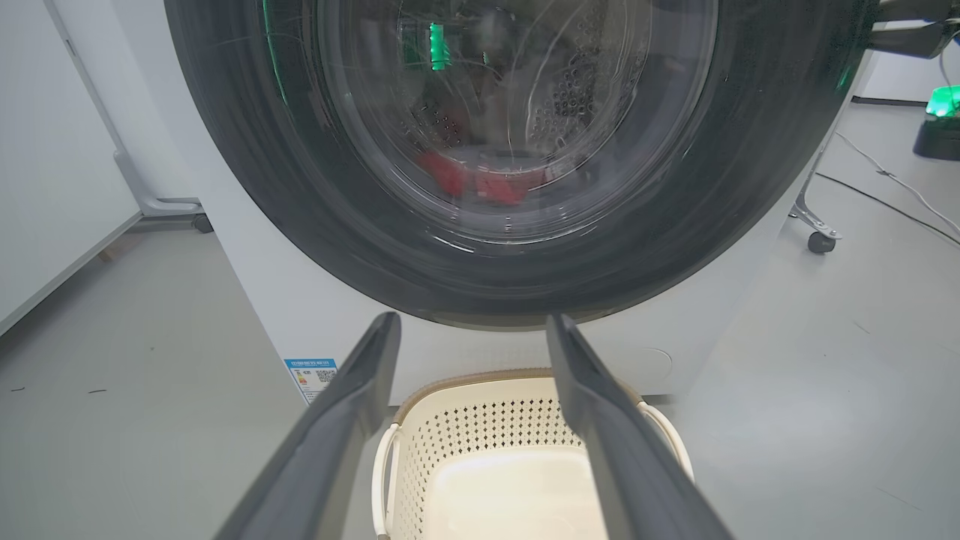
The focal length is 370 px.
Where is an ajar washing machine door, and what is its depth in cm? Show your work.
Pixel: (248, 172)
Edges: (228, 164), (805, 164)
Size in pixels = 805 − 228 = 577 px
True size ≈ 43.7 cm
Depth = focal length × true size ÷ size in pixels = 370 × 43.7 ÷ 577 = 28.0 cm
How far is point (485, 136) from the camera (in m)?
0.366
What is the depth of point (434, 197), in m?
0.366
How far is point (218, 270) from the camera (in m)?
0.813
